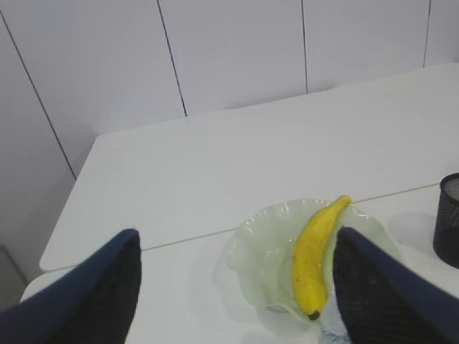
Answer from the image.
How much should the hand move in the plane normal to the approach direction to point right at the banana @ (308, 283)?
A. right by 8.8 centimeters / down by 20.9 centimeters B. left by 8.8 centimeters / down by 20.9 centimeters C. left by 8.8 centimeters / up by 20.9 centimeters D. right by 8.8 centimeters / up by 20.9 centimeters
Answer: A. right by 8.8 centimeters / down by 20.9 centimeters
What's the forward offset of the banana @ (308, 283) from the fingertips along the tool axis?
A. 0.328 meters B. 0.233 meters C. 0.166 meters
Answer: B. 0.233 meters
